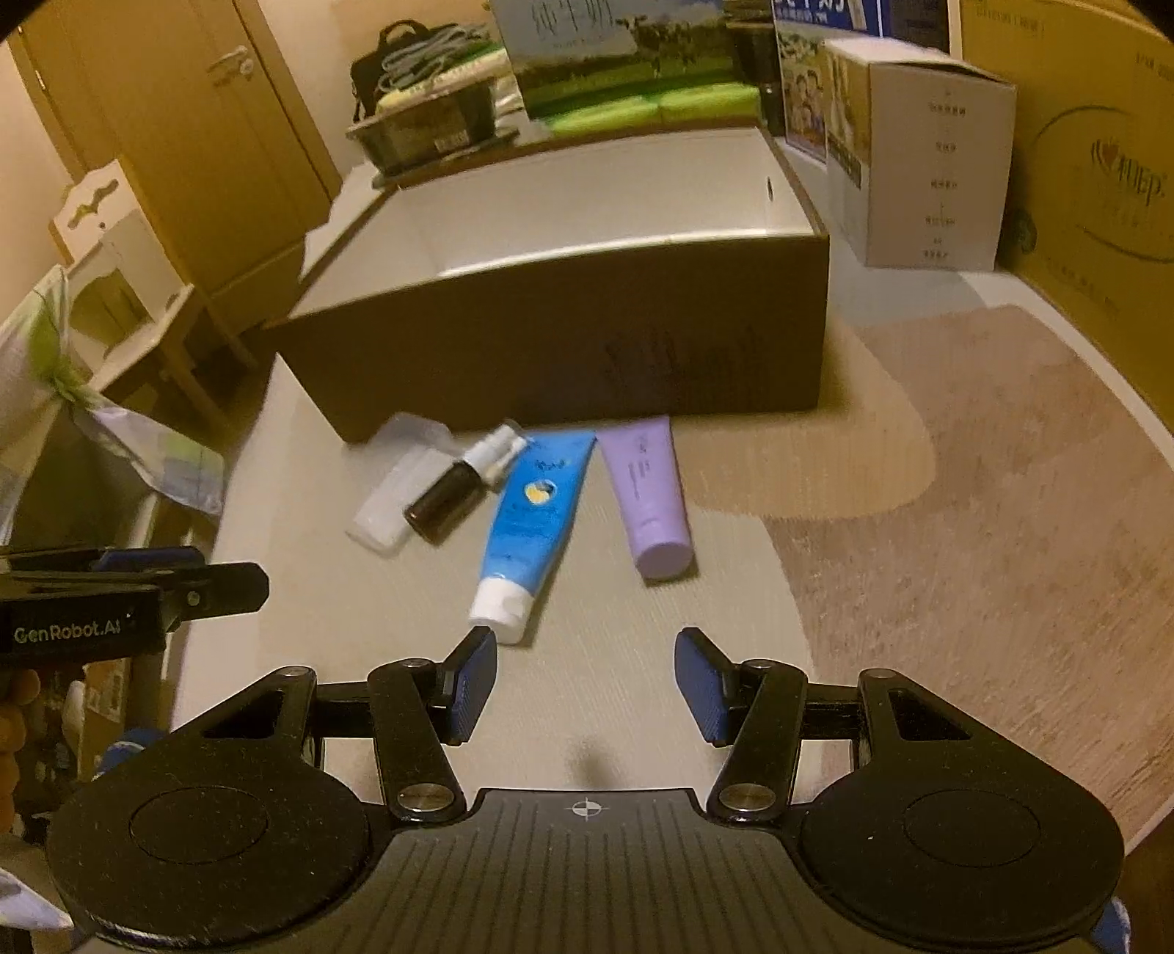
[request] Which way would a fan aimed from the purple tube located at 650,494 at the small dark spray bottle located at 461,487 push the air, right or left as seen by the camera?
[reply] Left.
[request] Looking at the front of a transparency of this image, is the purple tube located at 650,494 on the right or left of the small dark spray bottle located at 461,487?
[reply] Right.
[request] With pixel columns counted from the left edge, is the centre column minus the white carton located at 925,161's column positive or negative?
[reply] Negative.
